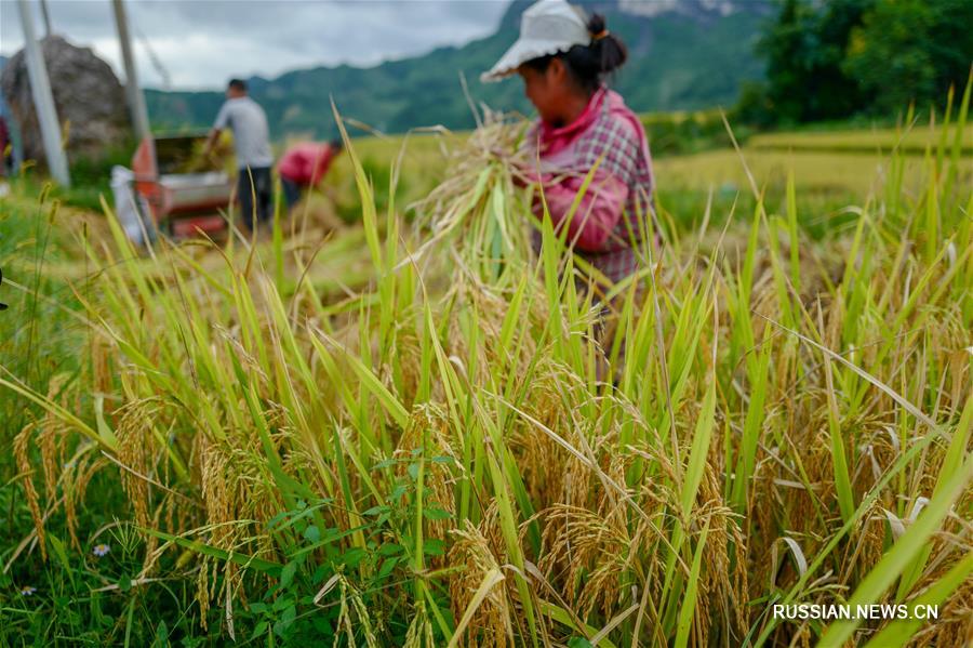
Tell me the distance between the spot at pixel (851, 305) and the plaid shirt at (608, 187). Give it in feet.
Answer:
2.8 feet
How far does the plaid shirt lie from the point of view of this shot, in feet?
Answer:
9.9 feet
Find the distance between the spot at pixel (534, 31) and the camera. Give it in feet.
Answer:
10.3 feet
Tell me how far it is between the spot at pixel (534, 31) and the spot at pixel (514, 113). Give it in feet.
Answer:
1.1 feet
